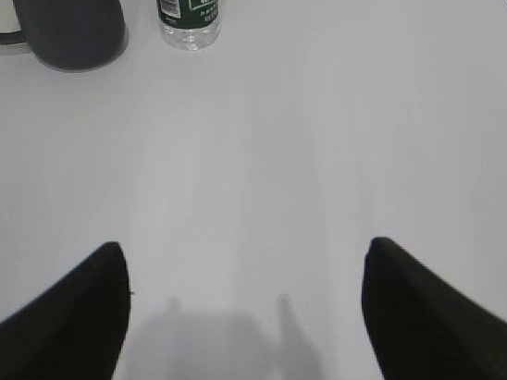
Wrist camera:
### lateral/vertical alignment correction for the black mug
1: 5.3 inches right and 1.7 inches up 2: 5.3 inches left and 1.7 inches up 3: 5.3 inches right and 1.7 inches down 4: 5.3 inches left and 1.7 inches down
2

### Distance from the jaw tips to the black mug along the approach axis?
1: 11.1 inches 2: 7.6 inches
1

